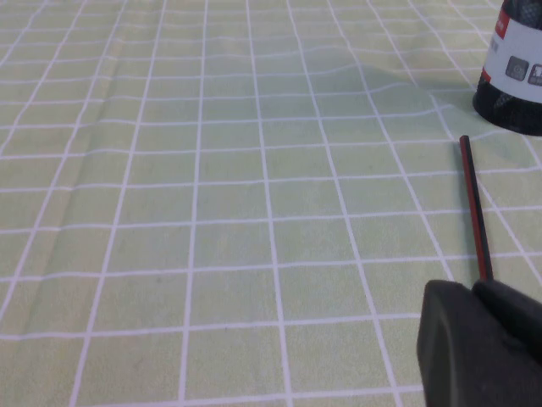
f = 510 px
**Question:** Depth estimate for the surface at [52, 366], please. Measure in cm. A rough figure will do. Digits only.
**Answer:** 25

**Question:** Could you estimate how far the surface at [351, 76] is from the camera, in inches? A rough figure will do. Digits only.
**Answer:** 19

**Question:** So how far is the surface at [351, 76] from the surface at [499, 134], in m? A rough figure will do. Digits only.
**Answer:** 0.14

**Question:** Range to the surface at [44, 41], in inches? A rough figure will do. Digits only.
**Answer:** 21

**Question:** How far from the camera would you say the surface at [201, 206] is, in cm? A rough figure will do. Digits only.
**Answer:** 34

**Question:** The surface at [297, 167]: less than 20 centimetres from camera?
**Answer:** no

